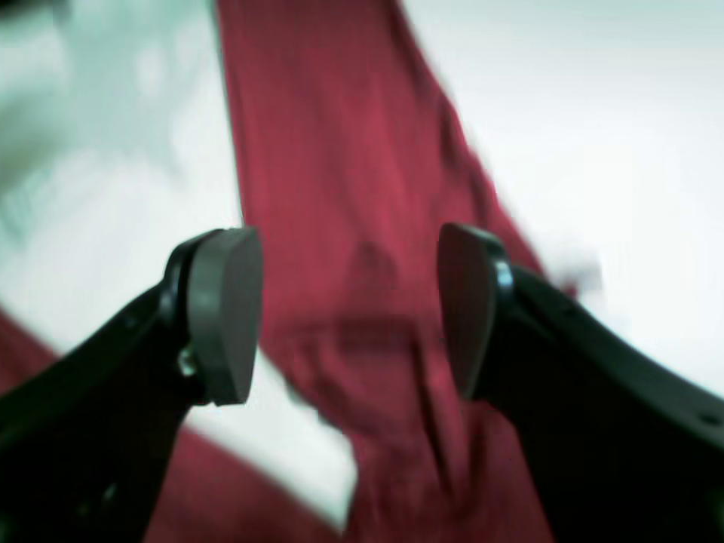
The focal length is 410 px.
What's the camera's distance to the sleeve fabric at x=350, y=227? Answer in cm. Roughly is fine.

About 23 centimetres from the camera.

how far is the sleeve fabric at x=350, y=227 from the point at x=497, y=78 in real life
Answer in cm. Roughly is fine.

12 centimetres

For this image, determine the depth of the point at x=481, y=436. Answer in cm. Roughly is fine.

20 centimetres, roughly.

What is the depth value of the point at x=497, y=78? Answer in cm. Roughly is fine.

Maybe 24 centimetres.

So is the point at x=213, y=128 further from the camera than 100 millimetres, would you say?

Yes.

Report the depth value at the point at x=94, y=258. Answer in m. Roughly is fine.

It's roughly 0.25 metres from the lens.

